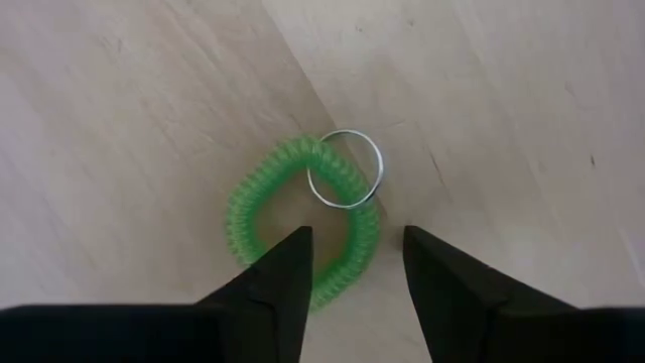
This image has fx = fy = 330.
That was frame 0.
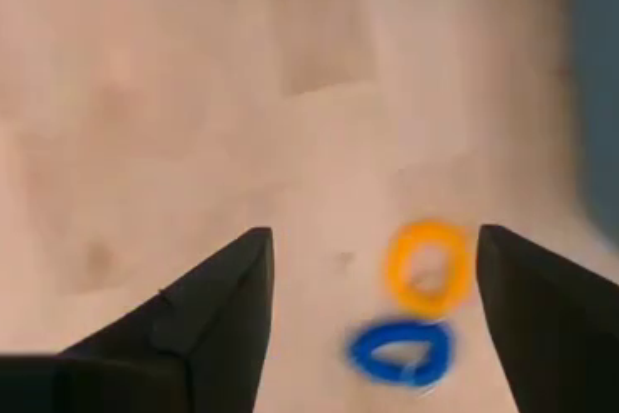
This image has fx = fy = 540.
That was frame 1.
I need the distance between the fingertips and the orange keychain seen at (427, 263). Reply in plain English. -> Right now, the orange keychain seen at (427, 263) is 19.5cm from the gripper tips.
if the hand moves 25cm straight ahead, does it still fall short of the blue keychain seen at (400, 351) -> No
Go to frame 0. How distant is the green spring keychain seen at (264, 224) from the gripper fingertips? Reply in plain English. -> Distance from the fingertips to the green spring keychain seen at (264, 224): 3.0cm.
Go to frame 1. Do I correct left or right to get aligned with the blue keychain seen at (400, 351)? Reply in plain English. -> In the photo, the blue keychain seen at (400, 351) is found to the right of the gripper.
